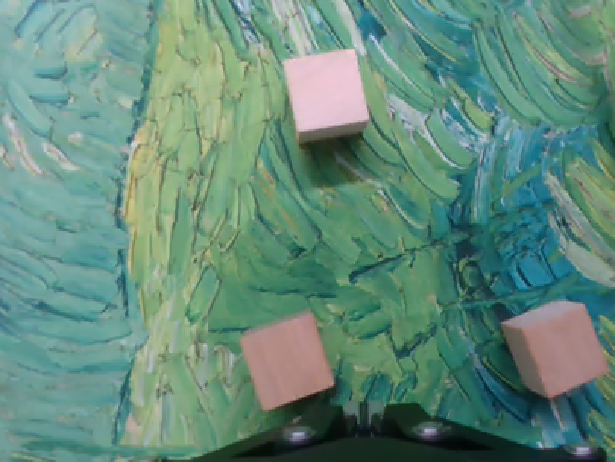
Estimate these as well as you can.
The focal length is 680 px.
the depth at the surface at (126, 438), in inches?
11.9 in.
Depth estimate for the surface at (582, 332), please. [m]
0.276 m.
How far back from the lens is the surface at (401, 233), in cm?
30.5 cm.
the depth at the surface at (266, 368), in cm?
27.4 cm.
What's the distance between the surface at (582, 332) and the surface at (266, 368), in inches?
5.1 in.
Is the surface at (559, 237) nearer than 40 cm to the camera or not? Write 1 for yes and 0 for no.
1
